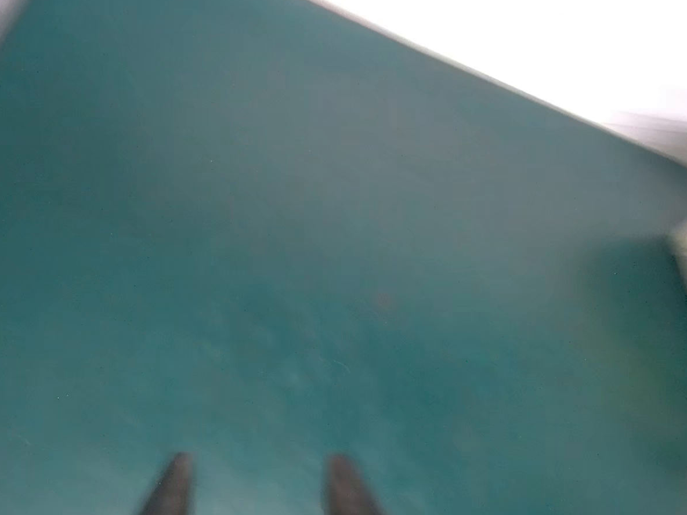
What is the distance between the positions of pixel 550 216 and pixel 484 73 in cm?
17.8

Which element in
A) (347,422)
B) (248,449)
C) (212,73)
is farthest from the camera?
(212,73)

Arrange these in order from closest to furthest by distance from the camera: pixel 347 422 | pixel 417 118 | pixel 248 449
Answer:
pixel 248 449
pixel 347 422
pixel 417 118

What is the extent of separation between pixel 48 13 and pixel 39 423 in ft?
1.174

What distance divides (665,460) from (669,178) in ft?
1.067

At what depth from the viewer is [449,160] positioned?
0.454 meters

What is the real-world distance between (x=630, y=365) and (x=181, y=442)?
428mm

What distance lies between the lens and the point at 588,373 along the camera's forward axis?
1.384ft

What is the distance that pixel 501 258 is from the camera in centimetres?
43.2

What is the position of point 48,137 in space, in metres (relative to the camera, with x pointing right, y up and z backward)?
(-0.255, 0.098, -0.293)

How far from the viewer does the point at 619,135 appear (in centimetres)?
57.3

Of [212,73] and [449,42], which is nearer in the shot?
[212,73]

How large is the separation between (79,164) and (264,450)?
268 millimetres

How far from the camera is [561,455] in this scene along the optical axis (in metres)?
0.380

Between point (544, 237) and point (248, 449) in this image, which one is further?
point (544, 237)

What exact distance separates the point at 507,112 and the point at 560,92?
65mm

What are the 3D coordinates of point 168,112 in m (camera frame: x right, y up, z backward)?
(-0.167, 0.129, -0.345)

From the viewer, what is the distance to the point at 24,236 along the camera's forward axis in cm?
26.1

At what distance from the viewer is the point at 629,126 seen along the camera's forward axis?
21.89 inches

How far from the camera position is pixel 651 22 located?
45.1 centimetres

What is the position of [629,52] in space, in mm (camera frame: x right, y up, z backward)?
(286, 199, -478)

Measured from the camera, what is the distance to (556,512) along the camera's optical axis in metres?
0.359
